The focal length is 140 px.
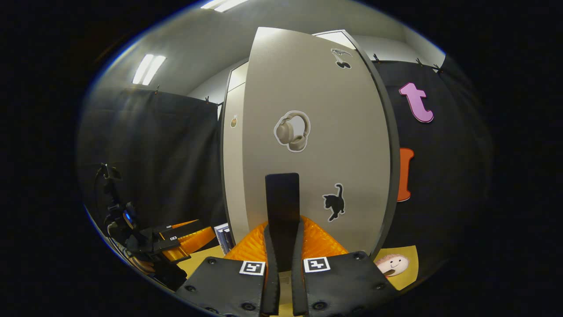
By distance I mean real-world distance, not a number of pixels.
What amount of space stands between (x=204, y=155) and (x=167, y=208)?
0.67 m

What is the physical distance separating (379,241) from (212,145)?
1.41m

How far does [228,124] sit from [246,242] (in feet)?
1.59

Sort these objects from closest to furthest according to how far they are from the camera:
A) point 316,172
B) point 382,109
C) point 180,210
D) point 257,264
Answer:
point 257,264 < point 316,172 < point 382,109 < point 180,210

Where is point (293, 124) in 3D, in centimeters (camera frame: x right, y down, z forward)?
(1.3, -5.1, 16.2)

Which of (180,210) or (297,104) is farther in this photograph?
(180,210)

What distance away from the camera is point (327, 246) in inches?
3.13

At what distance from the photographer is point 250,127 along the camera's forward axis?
15.7cm

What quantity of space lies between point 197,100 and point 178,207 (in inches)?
46.64

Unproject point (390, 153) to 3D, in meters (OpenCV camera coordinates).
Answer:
(0.198, -0.018, 0.204)

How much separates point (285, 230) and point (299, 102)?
16.4 centimetres

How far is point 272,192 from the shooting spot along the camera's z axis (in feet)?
0.41

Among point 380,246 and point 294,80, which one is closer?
point 294,80

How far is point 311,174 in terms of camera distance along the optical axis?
16.0 centimetres

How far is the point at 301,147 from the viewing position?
161 millimetres

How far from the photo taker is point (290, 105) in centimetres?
16.3

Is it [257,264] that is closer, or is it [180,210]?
[257,264]

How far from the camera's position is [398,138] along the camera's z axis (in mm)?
195

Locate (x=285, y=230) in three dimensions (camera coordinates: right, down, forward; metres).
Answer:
(0.002, 0.068, 0.110)

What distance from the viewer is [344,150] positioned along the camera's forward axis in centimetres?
16.8

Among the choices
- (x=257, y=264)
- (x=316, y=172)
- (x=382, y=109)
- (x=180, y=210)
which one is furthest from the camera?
(x=180, y=210)

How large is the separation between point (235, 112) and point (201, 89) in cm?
281.2

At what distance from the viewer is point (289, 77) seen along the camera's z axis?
16.6 centimetres
